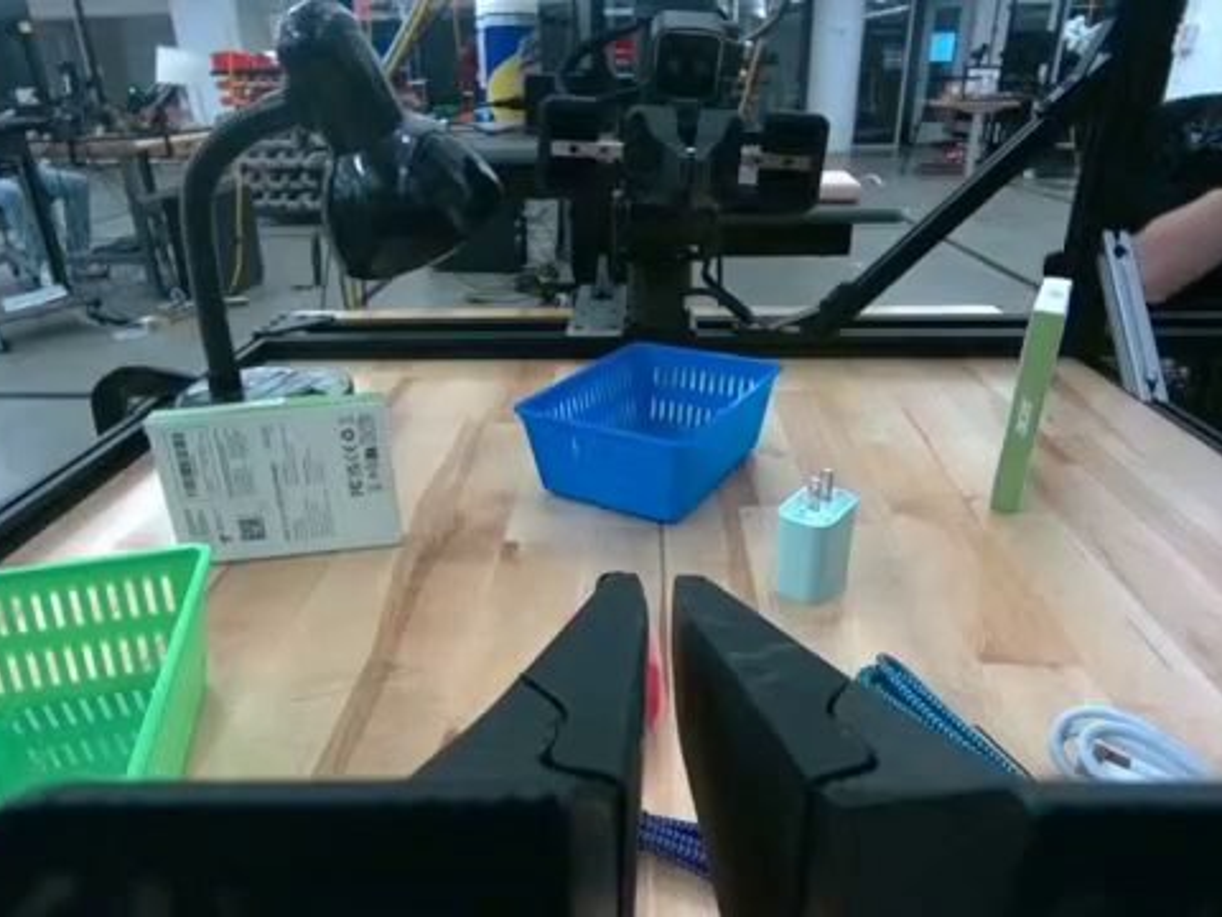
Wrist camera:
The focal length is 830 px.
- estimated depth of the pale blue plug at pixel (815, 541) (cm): 38.5
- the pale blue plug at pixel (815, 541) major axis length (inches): 2.6
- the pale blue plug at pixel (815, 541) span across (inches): 1.5
